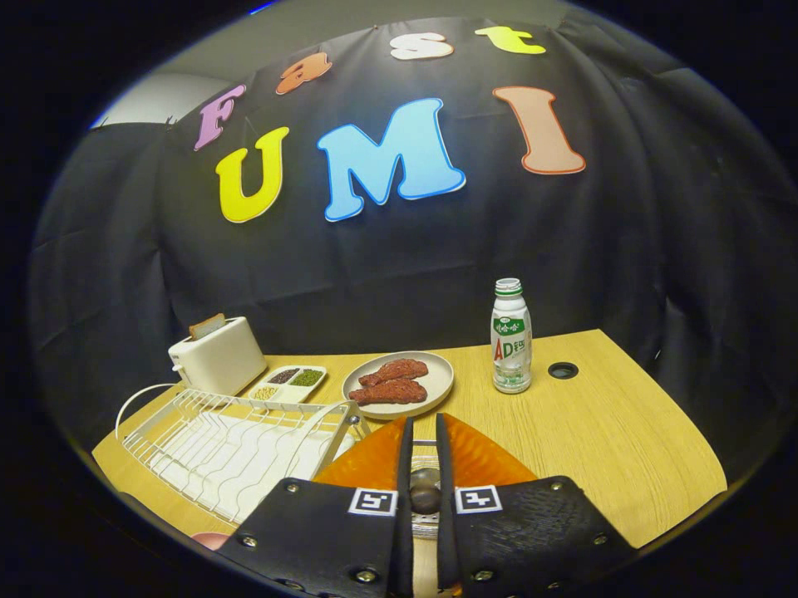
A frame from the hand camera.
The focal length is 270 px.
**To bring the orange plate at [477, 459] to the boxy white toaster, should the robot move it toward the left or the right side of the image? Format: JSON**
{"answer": "left"}

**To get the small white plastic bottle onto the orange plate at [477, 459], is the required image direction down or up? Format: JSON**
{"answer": "down"}

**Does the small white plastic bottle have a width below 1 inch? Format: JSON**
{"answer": false}

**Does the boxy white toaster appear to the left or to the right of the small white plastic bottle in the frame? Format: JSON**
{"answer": "left"}

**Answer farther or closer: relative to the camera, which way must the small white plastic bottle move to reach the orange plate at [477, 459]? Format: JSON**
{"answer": "closer"}

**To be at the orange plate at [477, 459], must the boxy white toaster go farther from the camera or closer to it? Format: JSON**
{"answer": "closer"}

